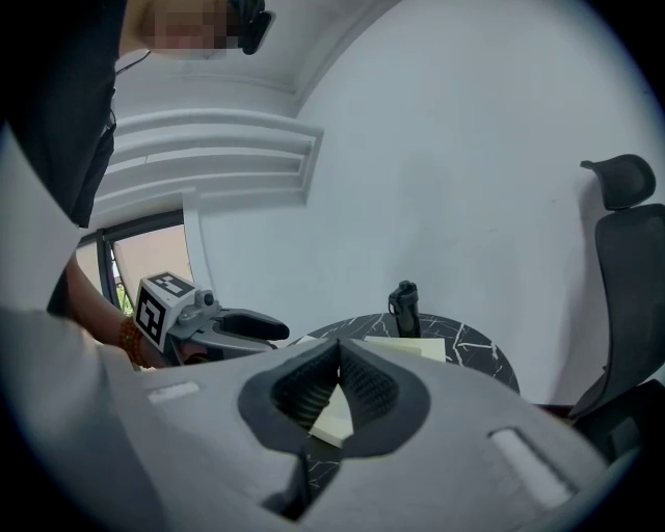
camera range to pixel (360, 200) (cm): 97
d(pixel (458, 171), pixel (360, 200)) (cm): 58
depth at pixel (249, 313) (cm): 23
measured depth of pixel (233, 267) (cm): 112
